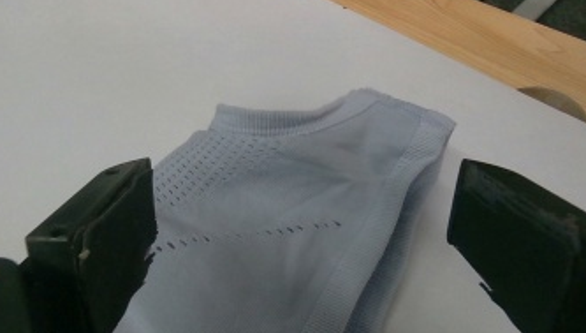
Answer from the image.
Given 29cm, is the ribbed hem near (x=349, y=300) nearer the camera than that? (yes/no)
Yes.
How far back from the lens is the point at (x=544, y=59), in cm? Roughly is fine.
29cm, roughly.
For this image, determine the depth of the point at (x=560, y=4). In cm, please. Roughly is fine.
The camera is 129cm from the point at (x=560, y=4).
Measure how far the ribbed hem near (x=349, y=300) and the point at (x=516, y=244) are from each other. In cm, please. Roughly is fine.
Just about 11cm.
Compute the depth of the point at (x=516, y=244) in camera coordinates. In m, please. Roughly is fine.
Close to 0.08m.
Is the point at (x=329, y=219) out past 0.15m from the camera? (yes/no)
Yes.
